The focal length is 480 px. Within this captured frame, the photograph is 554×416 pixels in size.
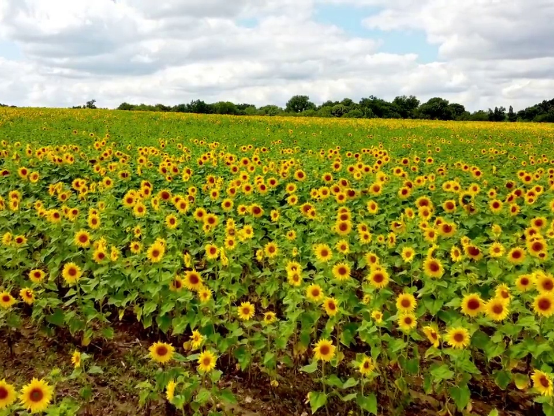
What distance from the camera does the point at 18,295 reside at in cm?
500

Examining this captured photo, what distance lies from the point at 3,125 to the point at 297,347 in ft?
61.5

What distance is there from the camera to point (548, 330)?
3.22 meters

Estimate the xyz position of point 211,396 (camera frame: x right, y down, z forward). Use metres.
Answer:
(-0.45, 1.28, 3.28)

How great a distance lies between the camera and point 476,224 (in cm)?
550

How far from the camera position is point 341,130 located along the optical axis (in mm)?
21751

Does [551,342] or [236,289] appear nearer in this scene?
[551,342]

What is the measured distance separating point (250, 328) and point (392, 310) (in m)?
1.33

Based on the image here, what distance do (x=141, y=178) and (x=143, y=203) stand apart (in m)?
2.04

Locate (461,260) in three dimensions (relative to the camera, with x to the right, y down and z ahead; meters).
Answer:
(1.49, 0.42, 3.92)

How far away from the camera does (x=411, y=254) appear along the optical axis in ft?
13.5

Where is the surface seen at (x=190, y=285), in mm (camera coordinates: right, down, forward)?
(-661, 586, 3667)

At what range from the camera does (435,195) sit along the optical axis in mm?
6629

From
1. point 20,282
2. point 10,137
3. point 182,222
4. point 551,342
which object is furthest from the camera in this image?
point 10,137

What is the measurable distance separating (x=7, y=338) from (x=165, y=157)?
14.6 feet

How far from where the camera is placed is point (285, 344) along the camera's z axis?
3.50 metres

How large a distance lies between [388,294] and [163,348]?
1.67 m

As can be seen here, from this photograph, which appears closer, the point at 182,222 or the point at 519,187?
the point at 182,222

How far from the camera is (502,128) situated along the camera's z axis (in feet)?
98.1

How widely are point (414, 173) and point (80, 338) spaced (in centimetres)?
582

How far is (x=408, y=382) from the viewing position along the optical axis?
12.1ft

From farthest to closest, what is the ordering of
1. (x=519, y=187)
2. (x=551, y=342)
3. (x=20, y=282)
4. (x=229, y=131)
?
(x=229, y=131) → (x=519, y=187) → (x=20, y=282) → (x=551, y=342)

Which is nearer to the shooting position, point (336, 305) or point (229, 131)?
point (336, 305)
